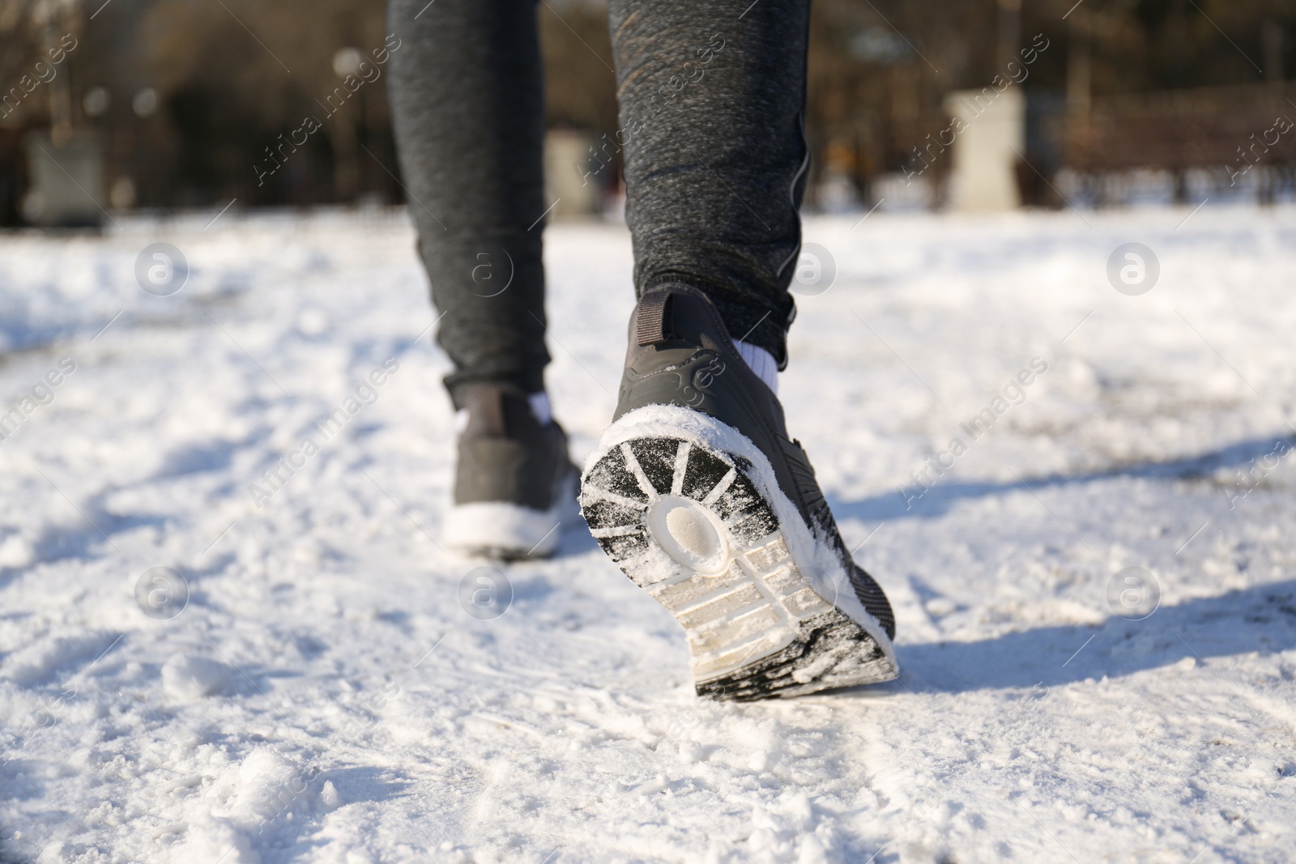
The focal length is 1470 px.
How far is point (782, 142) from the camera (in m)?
0.938
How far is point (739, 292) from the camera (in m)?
0.932
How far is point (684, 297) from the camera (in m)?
0.906
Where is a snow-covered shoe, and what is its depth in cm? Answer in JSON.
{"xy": [729, 518], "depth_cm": 86.2}
